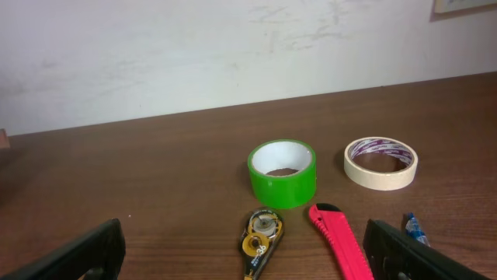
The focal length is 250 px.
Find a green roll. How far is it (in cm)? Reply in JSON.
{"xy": [285, 155], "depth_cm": 37.8}
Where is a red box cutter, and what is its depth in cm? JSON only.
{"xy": [327, 216], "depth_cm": 28.4}
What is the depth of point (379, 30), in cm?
52.3
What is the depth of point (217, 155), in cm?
45.6
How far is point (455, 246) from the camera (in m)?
0.25
